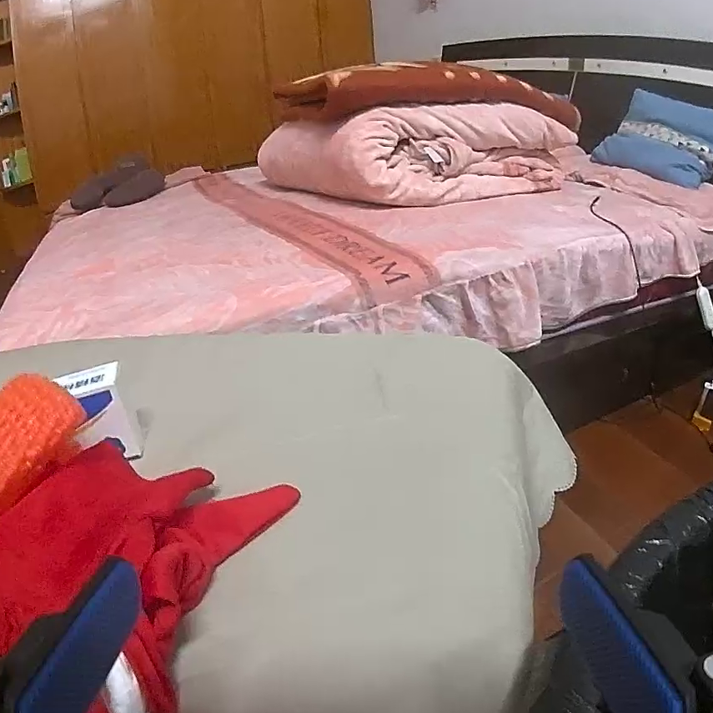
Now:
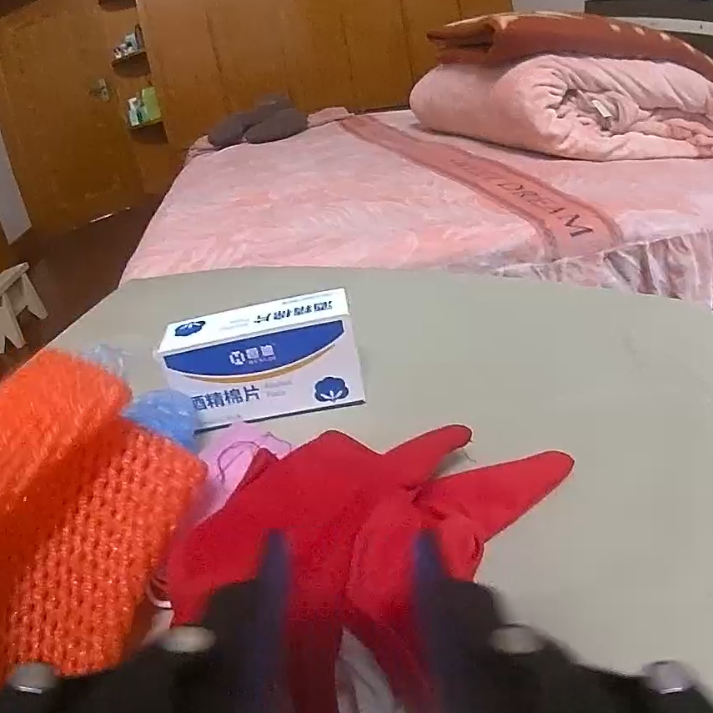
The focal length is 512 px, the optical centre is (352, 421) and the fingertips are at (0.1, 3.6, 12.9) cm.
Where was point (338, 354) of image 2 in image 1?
[113, 419]
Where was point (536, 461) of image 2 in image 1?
[268, 494]
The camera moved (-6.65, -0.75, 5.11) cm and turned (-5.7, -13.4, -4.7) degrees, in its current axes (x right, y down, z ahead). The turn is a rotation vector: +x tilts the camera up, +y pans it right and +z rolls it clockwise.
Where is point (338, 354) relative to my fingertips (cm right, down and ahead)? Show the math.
Match in image 1: (113, 419)
Lens distortion: too large to triangulate
Depth by eye ≈ 26.0 cm
Right of the camera = (x − centre x) × depth / focal length = (338 − 352) × 26.0 / 512 = -0.7 cm
Down from the camera = (y − centre y) × depth / focal length = (354 − 421) × 26.0 / 512 = -3.4 cm
From the fingertips = (right, down, depth) − fingertips = (-0.7, -3.4, 26.0) − (0.1, 3.6, 12.9) = (-0.8, -7.0, 13.1) cm
Is that point where the fingertips would close? no
